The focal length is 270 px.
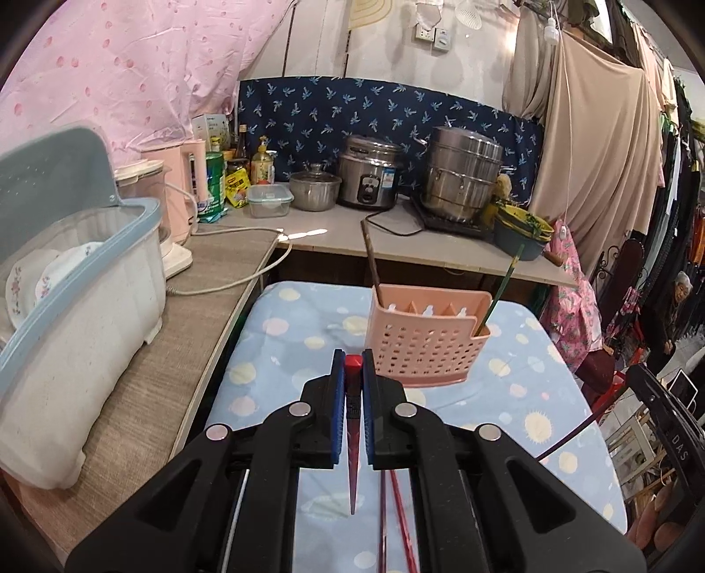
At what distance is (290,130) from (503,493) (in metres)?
1.30

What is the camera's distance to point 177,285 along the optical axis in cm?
43.5

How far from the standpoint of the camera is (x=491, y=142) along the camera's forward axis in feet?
2.43

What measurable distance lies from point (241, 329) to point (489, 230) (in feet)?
2.97

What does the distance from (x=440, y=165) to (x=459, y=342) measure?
27.25 inches

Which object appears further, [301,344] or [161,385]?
[301,344]

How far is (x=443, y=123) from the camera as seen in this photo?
1.01 meters

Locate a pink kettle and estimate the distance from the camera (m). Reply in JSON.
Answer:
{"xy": [194, 176], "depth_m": 0.522}

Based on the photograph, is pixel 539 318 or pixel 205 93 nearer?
pixel 205 93

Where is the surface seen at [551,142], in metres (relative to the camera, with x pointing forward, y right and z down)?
(0.884, 0.929, -0.671)

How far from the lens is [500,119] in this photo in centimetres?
97.1

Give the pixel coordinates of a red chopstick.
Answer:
[352,475]

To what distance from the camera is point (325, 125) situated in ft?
3.41

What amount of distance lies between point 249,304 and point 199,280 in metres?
0.13

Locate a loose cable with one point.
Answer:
(229, 282)

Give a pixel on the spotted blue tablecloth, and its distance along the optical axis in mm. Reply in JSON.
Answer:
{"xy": [283, 352], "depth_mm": 437}

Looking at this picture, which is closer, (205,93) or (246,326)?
(246,326)

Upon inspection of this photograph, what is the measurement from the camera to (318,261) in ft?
2.73

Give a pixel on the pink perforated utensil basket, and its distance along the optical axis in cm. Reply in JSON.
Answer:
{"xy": [428, 348], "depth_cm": 36.2}

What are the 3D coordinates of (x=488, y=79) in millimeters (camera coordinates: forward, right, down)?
(949, 686, -1047)

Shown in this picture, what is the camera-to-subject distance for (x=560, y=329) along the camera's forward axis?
87.8 centimetres

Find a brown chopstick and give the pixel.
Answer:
[372, 260]

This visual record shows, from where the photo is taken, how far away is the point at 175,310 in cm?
38.4
